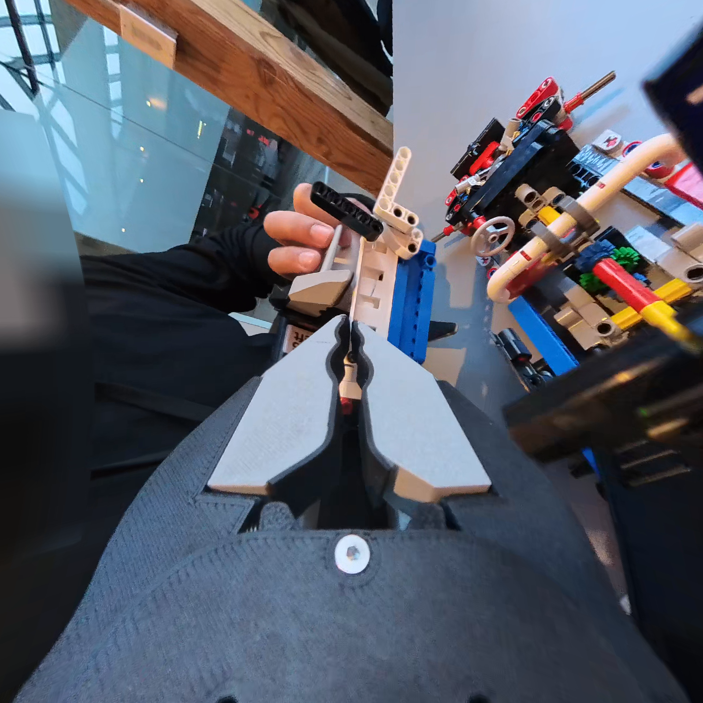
<question>Looking at this photo, what's the depth of pixel x=10, y=17? Reply in plain English.</question>
<answer>Roughly 2.89 meters from the viewpoint.</answer>
<question>Tell me the depth offset from pixel x=394, y=276 to pixel x=160, y=185. Reply in plain English.</question>
<answer>2.98 meters, approximately.</answer>
<question>Not the pixel distance, the real one: how far is pixel x=160, y=185 from pixel x=295, y=159? Reply in plain English.</question>
<answer>approx 1.87 meters</answer>
